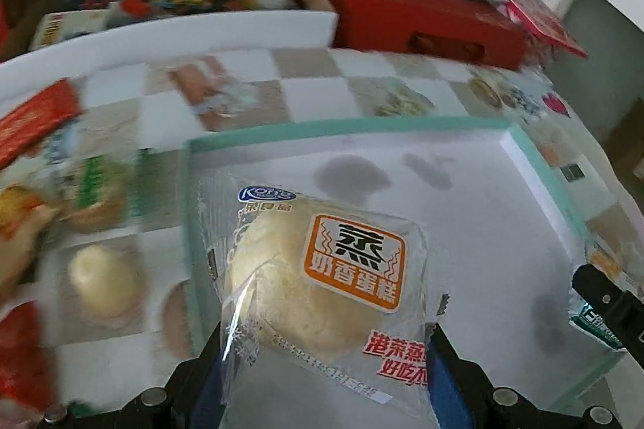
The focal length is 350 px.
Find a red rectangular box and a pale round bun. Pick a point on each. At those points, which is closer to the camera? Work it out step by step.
Red rectangular box: pixel (388, 8), depth ≈ 37.0 cm
Pale round bun: pixel (325, 322), depth ≈ 9.3 cm
Depths: 9.3 < 37.0
Answer: pale round bun
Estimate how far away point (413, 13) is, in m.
0.383
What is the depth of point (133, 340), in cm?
16.8
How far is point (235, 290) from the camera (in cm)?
9.7
